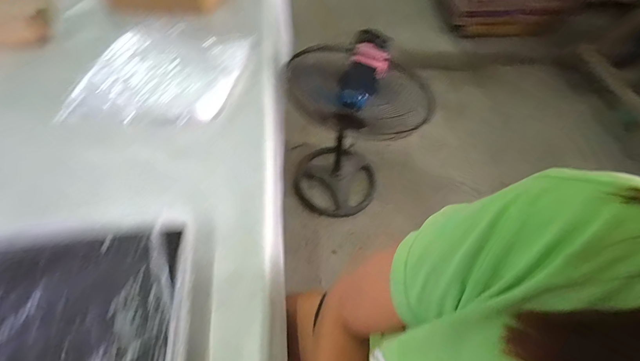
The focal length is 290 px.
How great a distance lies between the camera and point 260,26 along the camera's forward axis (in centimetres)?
73.1

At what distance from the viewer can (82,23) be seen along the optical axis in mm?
771

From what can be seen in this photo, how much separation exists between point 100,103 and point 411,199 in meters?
1.408

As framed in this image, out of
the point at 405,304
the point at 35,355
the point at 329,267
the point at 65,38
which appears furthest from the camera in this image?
the point at 329,267

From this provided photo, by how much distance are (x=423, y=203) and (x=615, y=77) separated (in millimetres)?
1524

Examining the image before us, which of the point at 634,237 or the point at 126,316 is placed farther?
the point at 126,316

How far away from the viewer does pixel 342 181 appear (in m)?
1.458

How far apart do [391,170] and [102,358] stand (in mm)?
1439

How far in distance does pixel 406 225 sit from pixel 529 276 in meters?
1.391

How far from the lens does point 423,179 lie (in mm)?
1596

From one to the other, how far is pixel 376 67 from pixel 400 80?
74 mm

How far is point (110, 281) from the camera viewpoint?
1.079 ft

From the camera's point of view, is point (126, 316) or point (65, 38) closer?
point (126, 316)

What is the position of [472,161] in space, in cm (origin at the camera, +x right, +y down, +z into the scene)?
(84.3, -10.3, 161.5)

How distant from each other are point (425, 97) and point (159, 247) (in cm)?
69.7

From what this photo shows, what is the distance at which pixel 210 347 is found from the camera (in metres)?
0.371

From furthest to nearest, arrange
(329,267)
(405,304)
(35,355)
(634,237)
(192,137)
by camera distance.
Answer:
(329,267), (192,137), (35,355), (405,304), (634,237)

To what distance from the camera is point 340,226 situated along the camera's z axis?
1.407m

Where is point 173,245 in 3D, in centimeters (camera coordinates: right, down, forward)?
(-17.6, 7.9, 35.3)

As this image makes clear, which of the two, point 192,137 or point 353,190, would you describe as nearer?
point 192,137

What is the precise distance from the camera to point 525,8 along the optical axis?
2074mm

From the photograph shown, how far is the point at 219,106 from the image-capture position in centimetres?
55.9

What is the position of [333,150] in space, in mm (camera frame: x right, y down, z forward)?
(69, -154, 1503)
